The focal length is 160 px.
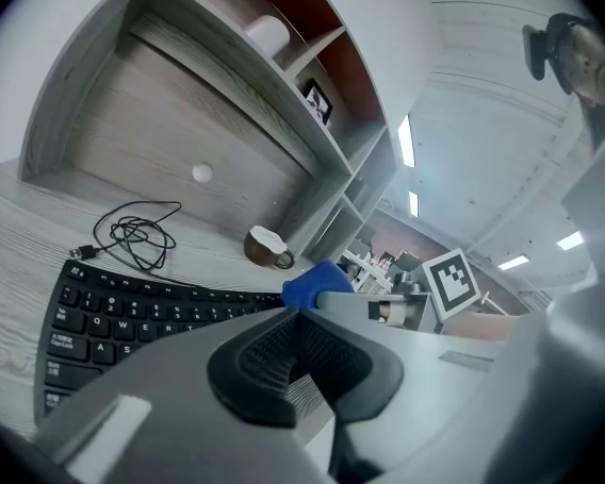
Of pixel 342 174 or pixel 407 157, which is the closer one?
pixel 342 174

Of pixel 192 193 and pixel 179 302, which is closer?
pixel 179 302

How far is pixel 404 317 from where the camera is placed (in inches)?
6.20

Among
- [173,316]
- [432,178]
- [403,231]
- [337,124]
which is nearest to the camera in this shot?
[173,316]

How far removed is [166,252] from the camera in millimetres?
200

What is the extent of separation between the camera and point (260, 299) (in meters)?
0.219

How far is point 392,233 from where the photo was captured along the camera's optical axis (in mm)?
4803

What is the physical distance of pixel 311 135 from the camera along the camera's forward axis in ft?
1.134

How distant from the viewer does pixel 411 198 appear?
10.505 ft

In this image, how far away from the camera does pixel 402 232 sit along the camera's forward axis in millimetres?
4641

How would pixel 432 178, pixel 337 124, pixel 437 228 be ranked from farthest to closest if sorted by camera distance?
1. pixel 437 228
2. pixel 432 178
3. pixel 337 124

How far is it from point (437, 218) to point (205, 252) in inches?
197.92

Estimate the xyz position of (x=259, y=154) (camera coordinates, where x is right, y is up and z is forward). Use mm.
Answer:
(-113, 229, 377)

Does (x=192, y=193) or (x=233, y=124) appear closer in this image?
(x=233, y=124)

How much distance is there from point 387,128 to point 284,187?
39.0 centimetres

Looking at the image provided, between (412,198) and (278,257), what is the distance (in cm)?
392.0

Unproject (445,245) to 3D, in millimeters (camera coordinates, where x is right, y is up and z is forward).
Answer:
(4147, -154, 3796)

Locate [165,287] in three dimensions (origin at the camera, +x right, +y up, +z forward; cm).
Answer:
(-13.3, -4.7, 12.6)

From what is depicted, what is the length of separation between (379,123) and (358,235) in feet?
8.150

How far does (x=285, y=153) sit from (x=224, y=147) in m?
0.173

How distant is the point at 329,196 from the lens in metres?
0.465

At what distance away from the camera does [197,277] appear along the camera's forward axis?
0.686 ft

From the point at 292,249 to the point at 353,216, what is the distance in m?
0.320
